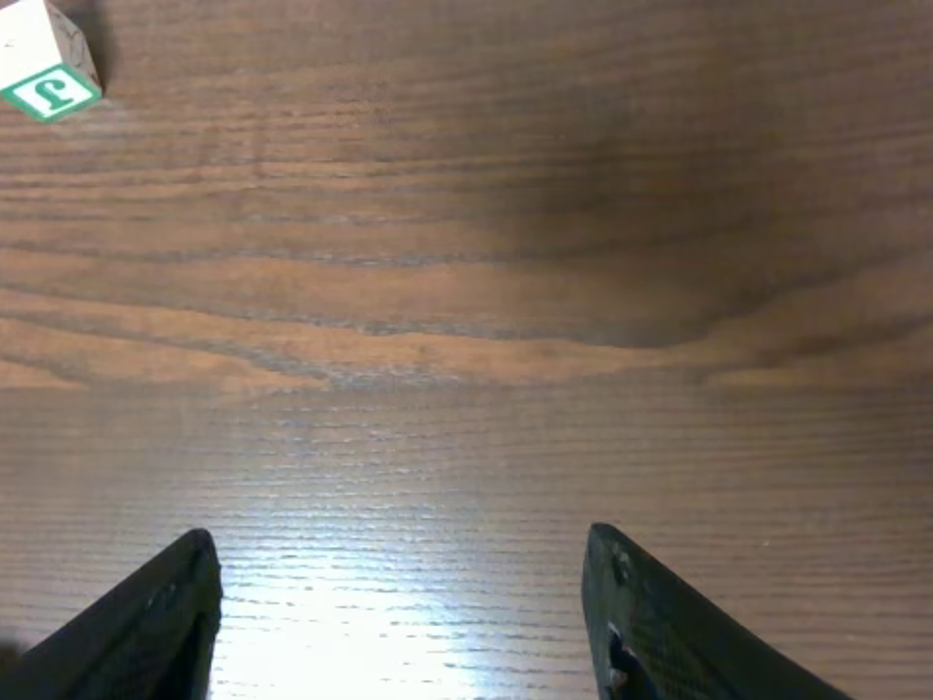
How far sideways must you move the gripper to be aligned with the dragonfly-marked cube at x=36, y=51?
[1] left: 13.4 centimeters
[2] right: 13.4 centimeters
1
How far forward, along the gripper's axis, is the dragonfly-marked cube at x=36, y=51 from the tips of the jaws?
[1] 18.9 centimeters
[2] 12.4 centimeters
1
